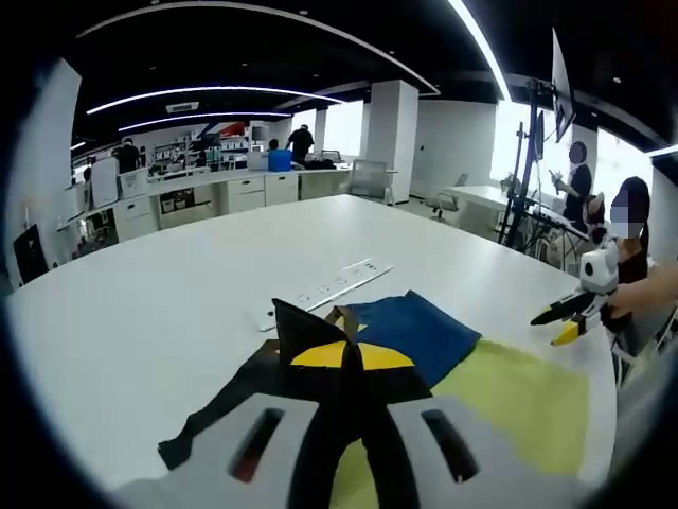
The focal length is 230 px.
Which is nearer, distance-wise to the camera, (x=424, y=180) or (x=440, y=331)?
(x=440, y=331)

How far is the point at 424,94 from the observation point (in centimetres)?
382.3

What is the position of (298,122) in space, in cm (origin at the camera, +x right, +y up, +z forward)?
(-154.4, 385.0, 585.2)

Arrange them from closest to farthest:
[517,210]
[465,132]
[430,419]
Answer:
[430,419] < [517,210] < [465,132]

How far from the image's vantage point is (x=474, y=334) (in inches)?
10.76

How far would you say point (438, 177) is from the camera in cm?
440.1

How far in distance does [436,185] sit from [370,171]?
7.866 feet

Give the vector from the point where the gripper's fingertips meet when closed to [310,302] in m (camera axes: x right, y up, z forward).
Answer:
(-0.058, -0.034, 0.220)

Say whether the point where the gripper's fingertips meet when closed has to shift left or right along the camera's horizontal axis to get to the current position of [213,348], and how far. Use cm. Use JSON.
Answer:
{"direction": "left", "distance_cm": 17.9}

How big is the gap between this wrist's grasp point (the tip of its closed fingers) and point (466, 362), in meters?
0.217

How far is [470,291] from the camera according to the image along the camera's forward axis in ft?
1.285

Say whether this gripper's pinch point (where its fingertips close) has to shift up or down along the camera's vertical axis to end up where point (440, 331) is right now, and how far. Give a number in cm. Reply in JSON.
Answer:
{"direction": "down", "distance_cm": 6.6}

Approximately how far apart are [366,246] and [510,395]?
1.472ft

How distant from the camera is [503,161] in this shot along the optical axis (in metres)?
3.351

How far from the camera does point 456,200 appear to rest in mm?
2817

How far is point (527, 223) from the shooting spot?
1.633 m

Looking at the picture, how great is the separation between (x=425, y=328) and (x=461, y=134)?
4.825m

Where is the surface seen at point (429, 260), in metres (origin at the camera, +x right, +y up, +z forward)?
(0.190, -0.025, 0.504)

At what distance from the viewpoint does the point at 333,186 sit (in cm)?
283.8

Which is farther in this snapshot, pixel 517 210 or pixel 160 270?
pixel 517 210

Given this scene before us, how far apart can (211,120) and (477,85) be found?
6627 mm

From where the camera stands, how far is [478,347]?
0.258 m

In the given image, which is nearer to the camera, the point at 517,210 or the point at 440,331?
the point at 440,331

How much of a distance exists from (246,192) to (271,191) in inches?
10.95

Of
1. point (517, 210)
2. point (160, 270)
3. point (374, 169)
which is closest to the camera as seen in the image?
point (160, 270)

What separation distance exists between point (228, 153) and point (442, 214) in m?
5.479

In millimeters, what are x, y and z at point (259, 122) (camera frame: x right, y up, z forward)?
(-2752, 3879, 5609)
